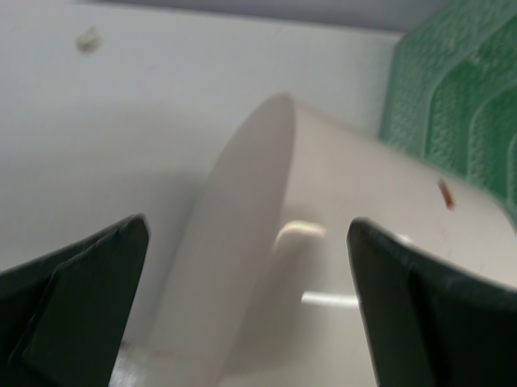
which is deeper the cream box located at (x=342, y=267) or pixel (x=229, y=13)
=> The more distant is pixel (x=229, y=13).
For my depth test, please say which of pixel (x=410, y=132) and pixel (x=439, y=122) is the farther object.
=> My answer is pixel (x=439, y=122).
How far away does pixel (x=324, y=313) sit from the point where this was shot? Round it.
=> I'd say 16cm.
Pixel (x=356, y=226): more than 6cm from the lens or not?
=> Yes
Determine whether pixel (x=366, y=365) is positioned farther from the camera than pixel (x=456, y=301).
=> Yes
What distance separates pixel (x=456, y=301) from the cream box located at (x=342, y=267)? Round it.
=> Roughly 10cm in a straight line.
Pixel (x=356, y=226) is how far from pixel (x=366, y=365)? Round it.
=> About 7cm apart.
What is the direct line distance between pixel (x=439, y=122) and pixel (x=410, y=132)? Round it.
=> Around 14cm, point to point.
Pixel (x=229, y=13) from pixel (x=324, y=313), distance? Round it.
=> Straight line: 46cm.
